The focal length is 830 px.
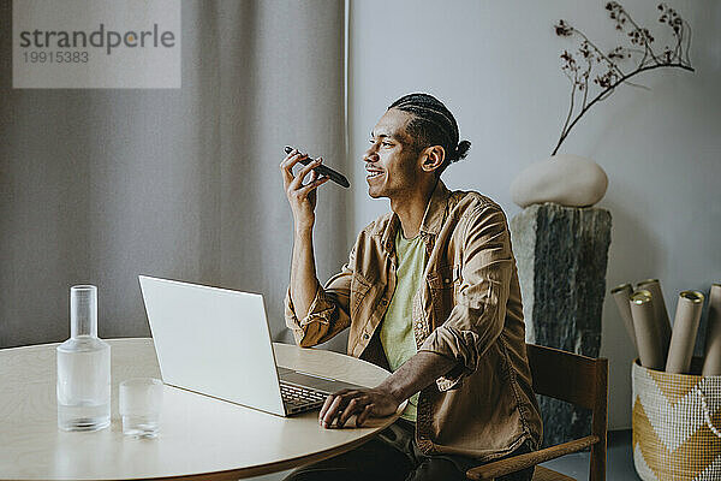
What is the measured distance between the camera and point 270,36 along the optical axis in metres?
2.85

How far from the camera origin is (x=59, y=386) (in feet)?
4.23

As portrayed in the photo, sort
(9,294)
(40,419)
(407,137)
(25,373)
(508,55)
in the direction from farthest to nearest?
(508,55)
(9,294)
(407,137)
(25,373)
(40,419)

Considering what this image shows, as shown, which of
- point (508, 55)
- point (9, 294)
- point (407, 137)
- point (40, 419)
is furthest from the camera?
point (508, 55)

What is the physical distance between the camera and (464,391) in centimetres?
181

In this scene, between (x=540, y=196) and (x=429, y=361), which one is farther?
(x=540, y=196)

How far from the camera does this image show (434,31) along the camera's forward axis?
309 centimetres

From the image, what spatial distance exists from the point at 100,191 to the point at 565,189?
163 centimetres

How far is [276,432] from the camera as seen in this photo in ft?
4.25

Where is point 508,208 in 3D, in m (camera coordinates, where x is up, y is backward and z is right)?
(0.12, -3.22, 0.57)

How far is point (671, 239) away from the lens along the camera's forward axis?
138 inches

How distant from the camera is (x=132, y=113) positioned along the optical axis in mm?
2744

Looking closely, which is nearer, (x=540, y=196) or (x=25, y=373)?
(x=25, y=373)

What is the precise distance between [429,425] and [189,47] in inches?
63.0

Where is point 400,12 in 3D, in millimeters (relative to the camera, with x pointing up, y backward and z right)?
(833, -3049, 147)

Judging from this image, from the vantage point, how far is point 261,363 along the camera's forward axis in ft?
4.40

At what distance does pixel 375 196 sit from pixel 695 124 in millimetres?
2030

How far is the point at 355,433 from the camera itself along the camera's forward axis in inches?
51.6

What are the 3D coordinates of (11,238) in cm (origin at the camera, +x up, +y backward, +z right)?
(1, -267, -112)

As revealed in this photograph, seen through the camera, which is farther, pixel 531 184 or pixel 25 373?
pixel 531 184

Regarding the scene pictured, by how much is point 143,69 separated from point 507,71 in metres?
1.36

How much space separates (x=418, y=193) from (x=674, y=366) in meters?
1.34

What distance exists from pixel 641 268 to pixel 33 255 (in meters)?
2.36
